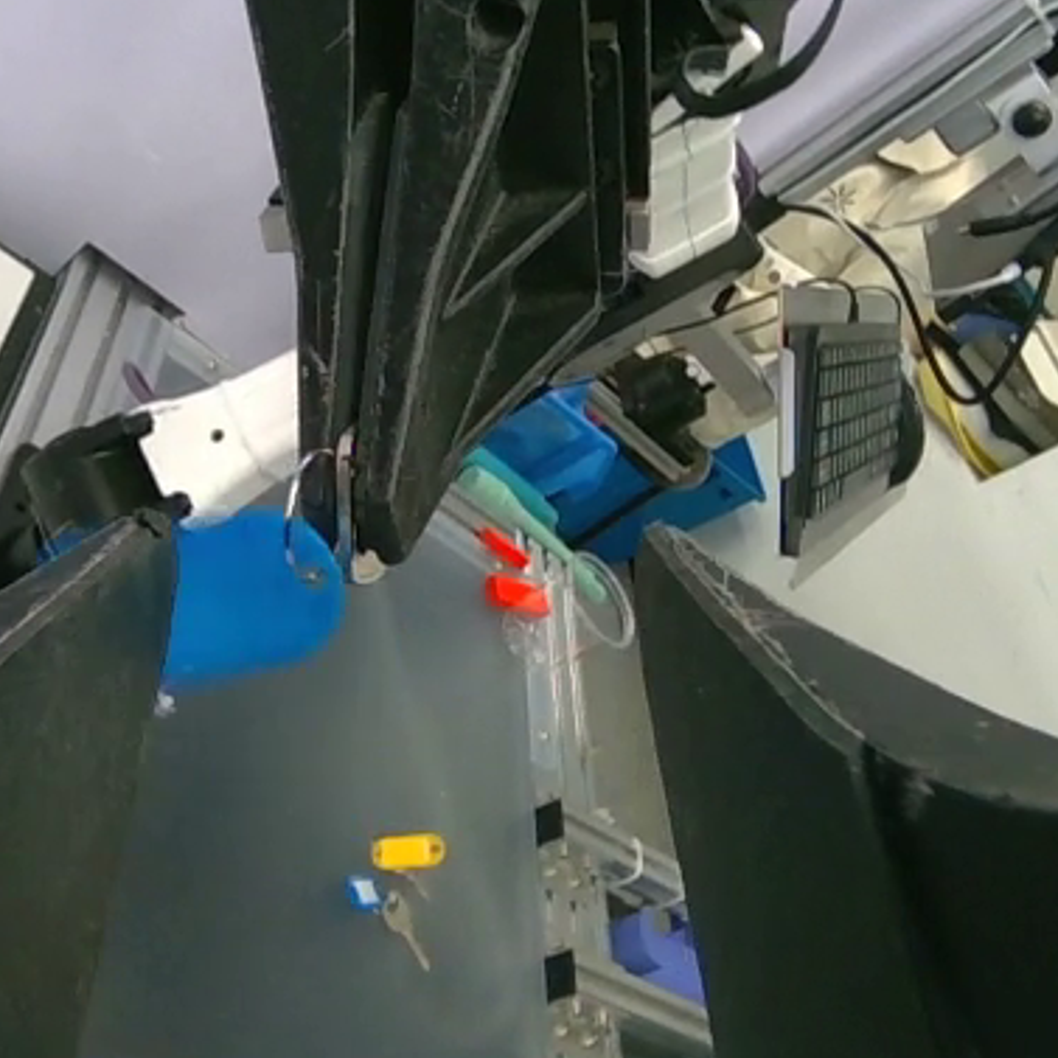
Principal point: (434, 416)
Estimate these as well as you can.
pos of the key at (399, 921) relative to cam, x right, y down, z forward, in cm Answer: (-2.3, 33.1, 72.1)
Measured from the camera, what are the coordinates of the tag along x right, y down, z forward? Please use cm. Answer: (-2.5, 2.7, 15.0)
